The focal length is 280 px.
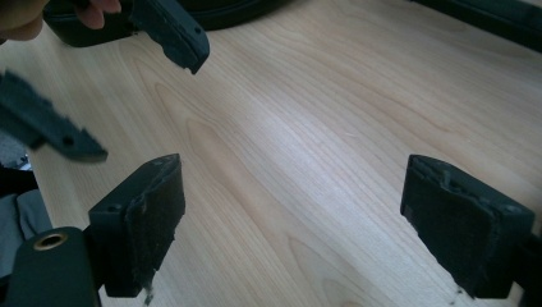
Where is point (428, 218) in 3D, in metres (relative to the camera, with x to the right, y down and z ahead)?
(0.045, 0.018, 0.078)

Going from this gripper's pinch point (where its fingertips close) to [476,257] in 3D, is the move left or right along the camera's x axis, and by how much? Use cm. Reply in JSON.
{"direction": "right", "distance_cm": 3.9}

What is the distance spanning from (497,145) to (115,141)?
0.285 metres

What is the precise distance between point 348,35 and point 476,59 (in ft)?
0.333

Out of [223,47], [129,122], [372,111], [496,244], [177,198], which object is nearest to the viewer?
[496,244]

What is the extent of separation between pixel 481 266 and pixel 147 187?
0.269 ft

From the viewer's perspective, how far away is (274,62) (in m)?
0.247

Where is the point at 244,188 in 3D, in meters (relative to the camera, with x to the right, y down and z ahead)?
(-0.018, 0.025, 0.194)

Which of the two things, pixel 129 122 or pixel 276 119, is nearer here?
pixel 276 119

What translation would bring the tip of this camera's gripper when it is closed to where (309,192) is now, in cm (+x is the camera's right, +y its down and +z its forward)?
(1.8, 2.0, 7.3)

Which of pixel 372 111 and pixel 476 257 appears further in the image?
pixel 372 111

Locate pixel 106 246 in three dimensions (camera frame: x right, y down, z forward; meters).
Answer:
(-0.037, 0.021, 0.063)

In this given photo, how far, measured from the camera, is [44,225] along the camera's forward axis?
0.715ft

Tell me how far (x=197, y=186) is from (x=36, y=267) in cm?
14.8

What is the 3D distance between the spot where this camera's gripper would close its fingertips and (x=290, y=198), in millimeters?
77

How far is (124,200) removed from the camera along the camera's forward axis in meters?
0.065

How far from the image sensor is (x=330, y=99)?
0.218 m

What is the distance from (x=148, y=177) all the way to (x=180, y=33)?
77mm

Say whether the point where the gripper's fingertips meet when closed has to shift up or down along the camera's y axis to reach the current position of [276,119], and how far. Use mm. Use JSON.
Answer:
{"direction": "up", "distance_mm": 33}

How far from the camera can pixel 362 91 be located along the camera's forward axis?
0.217 meters

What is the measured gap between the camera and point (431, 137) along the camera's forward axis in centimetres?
18.9

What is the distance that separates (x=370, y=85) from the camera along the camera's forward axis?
0.219 m

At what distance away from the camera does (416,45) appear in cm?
23.0

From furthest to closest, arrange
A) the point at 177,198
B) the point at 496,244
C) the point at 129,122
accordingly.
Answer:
1. the point at 129,122
2. the point at 177,198
3. the point at 496,244

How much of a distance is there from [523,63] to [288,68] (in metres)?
0.176

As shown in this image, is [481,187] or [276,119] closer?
[481,187]

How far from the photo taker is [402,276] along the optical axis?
0.503 ft
